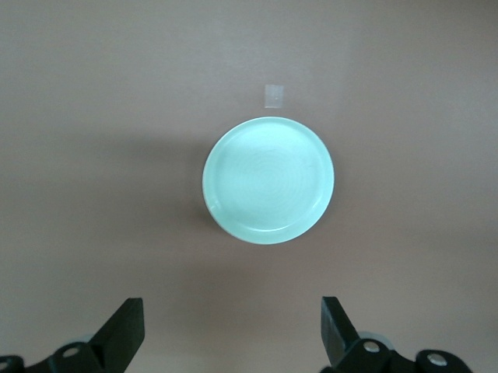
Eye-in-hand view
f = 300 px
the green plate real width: 18.5cm
